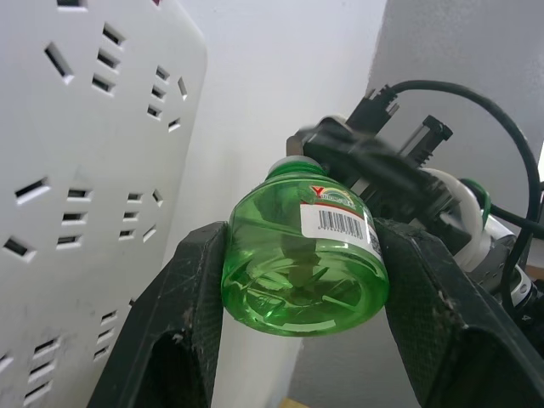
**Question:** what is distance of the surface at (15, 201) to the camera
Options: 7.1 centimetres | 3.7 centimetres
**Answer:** 7.1 centimetres

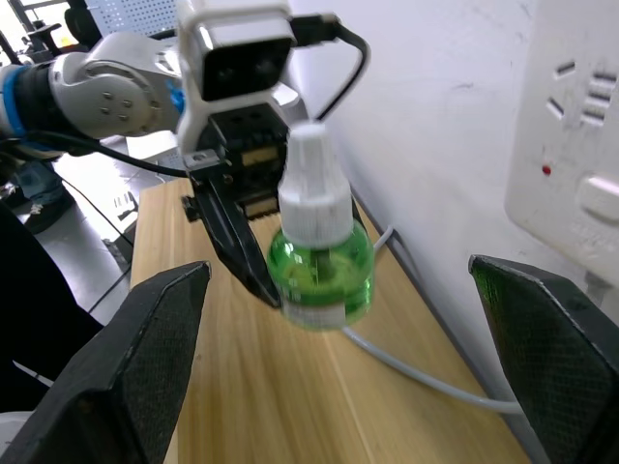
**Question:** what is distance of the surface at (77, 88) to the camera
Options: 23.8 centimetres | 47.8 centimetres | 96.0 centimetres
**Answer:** 23.8 centimetres

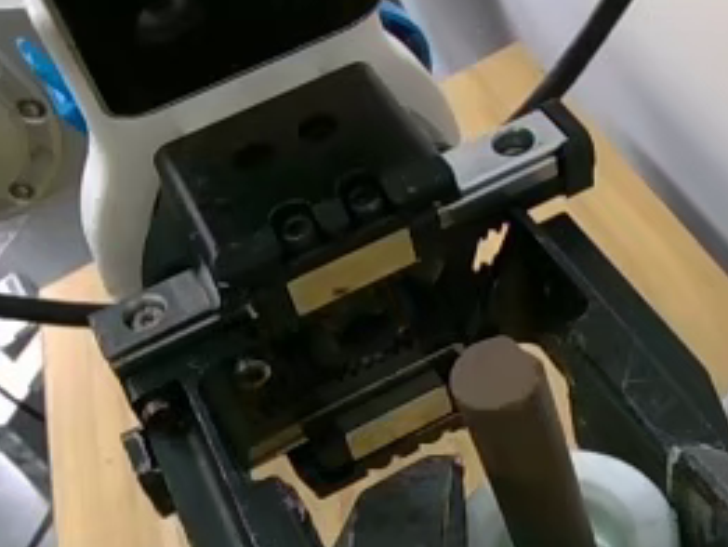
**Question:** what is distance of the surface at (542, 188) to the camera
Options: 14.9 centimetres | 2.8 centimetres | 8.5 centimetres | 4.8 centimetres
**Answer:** 14.9 centimetres

